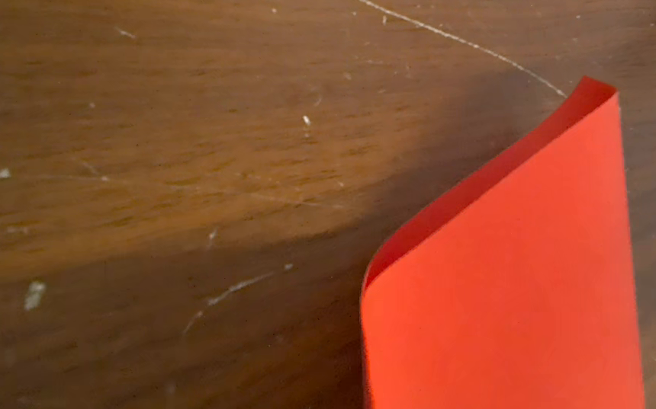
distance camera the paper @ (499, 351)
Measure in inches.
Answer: approx. 4.4 inches
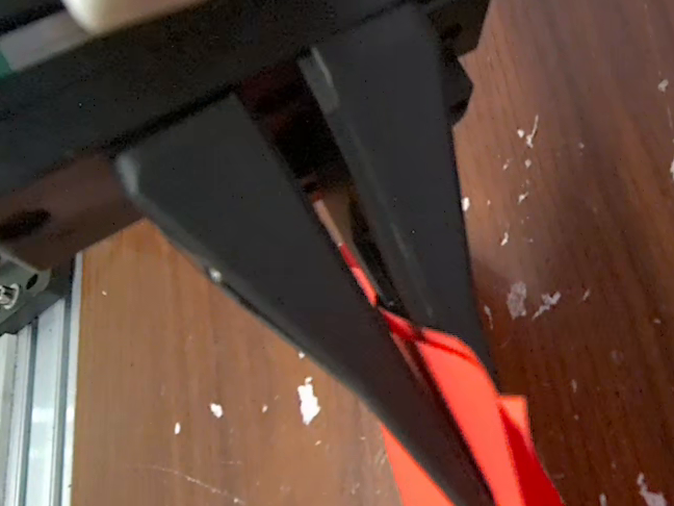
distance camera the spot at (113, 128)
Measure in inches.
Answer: approx. 4.4 inches
